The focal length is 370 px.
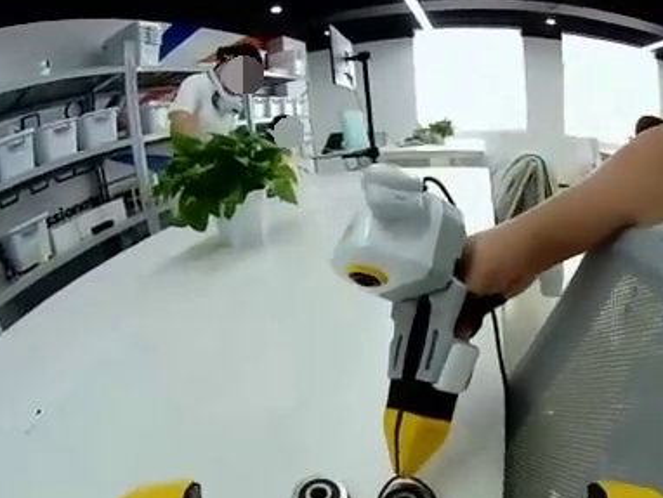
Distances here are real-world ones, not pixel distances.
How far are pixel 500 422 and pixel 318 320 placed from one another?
288 millimetres

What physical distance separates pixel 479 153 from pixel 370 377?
3.77 metres

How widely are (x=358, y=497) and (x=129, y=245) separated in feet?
9.43

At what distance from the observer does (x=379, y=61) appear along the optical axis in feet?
17.64

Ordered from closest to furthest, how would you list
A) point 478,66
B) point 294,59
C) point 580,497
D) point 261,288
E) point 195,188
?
point 580,497 → point 261,288 → point 195,188 → point 294,59 → point 478,66

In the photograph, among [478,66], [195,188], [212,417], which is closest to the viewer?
[212,417]

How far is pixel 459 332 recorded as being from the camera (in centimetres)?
21.4

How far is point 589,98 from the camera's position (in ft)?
14.38

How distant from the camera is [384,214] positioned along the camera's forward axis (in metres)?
0.22

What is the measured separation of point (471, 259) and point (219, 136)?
780 millimetres

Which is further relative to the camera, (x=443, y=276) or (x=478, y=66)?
(x=478, y=66)

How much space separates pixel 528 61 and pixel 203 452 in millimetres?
6134

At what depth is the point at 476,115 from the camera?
5.10 m

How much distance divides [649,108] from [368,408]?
6649mm

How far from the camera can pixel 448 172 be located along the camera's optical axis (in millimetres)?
1721

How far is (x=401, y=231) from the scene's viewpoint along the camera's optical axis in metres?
0.22

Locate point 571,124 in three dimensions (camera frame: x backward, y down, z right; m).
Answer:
(-4.609, -2.147, 3.525)

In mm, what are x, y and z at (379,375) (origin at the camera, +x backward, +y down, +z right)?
(-365, 131, 48)

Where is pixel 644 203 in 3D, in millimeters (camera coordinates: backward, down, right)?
(-213, -50, 241)

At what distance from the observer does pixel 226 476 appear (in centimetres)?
26.4

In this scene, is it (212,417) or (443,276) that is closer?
(443,276)

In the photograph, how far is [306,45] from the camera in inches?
211.47

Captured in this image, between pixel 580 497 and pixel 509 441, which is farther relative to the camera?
pixel 509 441
